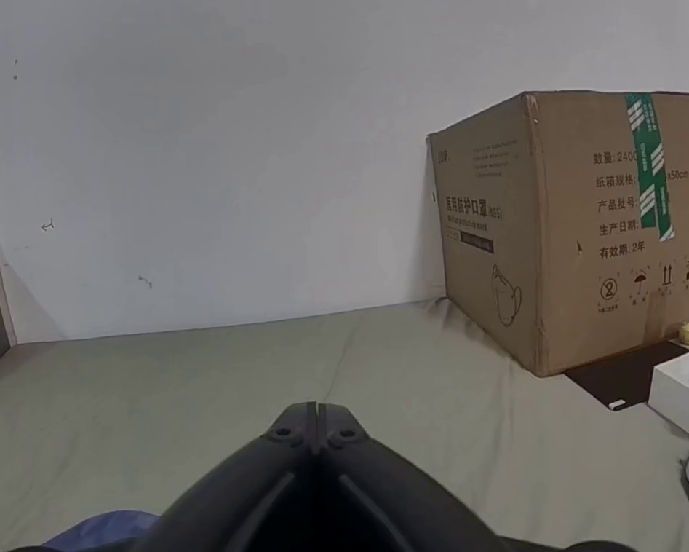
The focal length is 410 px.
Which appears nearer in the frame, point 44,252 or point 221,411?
point 221,411

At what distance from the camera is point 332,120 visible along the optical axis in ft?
3.82

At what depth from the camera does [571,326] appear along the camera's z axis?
67.8 cm

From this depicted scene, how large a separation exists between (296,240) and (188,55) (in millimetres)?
666

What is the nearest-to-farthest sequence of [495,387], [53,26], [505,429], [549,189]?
1. [505,429]
2. [549,189]
3. [495,387]
4. [53,26]

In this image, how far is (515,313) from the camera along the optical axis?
30.77 inches

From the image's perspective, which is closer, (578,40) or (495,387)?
(495,387)

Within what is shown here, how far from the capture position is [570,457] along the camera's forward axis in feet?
1.53

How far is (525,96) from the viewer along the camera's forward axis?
0.60 m

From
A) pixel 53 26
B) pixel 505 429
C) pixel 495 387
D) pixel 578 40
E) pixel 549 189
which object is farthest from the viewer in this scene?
pixel 578 40

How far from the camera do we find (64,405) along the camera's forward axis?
0.72 metres

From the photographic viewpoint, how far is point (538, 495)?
16.36 inches

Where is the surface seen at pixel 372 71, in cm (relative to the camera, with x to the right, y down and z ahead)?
(9.1, -61.3, 114.4)

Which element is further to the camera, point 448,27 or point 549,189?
point 448,27

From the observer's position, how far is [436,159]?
1168 millimetres

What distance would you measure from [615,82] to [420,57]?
78.3 cm

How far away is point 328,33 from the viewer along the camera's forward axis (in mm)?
1108

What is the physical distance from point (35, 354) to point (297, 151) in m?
1.06

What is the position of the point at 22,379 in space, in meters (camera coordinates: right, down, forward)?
(-0.842, 0.299, 0.862)

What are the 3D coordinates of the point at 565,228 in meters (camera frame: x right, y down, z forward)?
(0.377, -0.073, 0.640)

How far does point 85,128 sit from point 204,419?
1007 mm

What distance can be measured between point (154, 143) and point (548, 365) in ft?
3.88

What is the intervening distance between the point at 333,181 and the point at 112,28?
35.16 inches
